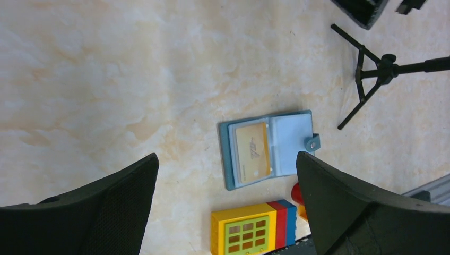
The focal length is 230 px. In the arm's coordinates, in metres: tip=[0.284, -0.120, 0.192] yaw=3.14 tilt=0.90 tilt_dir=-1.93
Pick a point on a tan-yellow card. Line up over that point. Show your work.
Tan-yellow card: pixel (250, 134)
Where the gripper would land: (176, 136)
Error right in the image ≈ 0.109 m
Error up in the image ≈ 0.001 m
Image right, in the arm's axes = (cos(yaw), sin(yaw)) = (cos(3.14), sin(3.14)) = (-1.000, 0.002)
Image up, in the arm's axes = (-sin(yaw), cos(yaw)) = (-0.002, -1.000)
Move = error right · image right + error up · image up = 0.109 · (-1.000, 0.002) + 0.001 · (-0.002, -1.000) = (-0.109, -0.001) m
New position = tip + move = (0.284, -0.120) + (-0.109, -0.001) = (0.175, -0.121) m
Length of the move = √((-0.109)² + (-0.001)²) = 0.109 m
Lined up before moving (within 0.02 m)? 0.109 ≥ 0.02, so no
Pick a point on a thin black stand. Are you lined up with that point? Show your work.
Thin black stand: pixel (388, 71)
Where the gripper would land: (176, 136)
Error right in the image ≈ 0.332 m
Error up in the image ≈ 0.102 m
Image right, in the arm's axes = (cos(yaw), sin(yaw)) = (cos(3.14), sin(3.14)) = (-1.000, 0.002)
Image up, in the arm's axes = (-sin(yaw), cos(yaw)) = (-0.002, -1.000)
Move = error right · image right + error up · image up = 0.332 · (-1.000, 0.002) + 0.102 · (-0.002, -1.000) = (-0.332, -0.101) m
New position = tip + move = (0.284, -0.120) + (-0.332, -0.101) = (-0.048, -0.221) m
Length of the move = √((-0.332)² + (-0.101)²) = 0.347 m
Lined up (within 0.02 m)? 0.347 ≥ 0.02, so no
